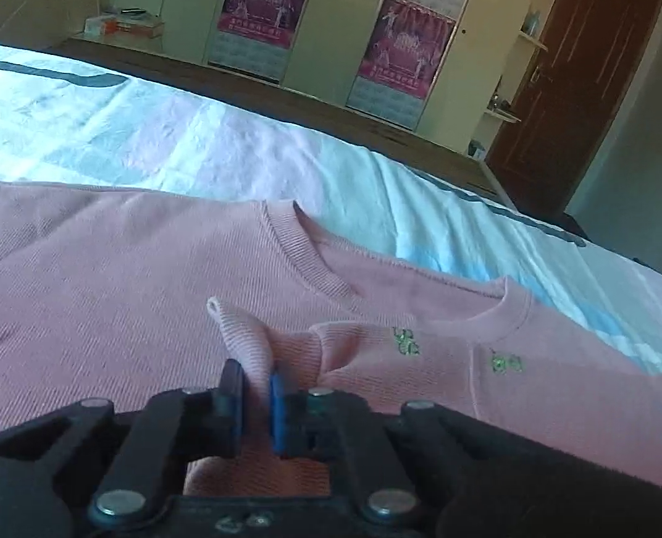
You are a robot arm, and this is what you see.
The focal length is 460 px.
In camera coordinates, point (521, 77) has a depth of 9ft.
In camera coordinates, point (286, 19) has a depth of 7ft.
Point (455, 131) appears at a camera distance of 8ft.
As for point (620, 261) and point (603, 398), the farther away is point (620, 261).
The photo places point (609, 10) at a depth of 8ft.
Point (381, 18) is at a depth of 7ft.
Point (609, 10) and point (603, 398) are 11ft apart.
